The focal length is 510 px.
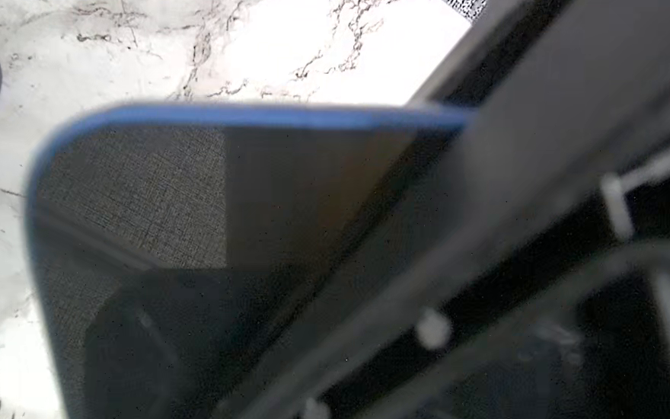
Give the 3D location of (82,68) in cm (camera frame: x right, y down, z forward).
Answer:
(-14.7, -7.4, 31.2)

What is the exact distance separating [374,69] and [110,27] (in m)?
0.184

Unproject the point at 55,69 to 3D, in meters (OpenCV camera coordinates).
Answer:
(-0.159, -0.072, 0.305)

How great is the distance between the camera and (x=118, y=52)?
0.326 metres

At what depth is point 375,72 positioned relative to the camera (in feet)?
1.322

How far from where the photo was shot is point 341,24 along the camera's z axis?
1.346 feet

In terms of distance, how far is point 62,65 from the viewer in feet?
1.010

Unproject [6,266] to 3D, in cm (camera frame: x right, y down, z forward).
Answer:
(-16.1, 2.7, 25.0)

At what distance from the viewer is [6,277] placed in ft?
0.811

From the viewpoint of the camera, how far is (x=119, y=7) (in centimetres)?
34.0

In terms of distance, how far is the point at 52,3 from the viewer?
32.3 centimetres

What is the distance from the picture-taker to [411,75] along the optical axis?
0.416 meters

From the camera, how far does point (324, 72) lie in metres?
0.384
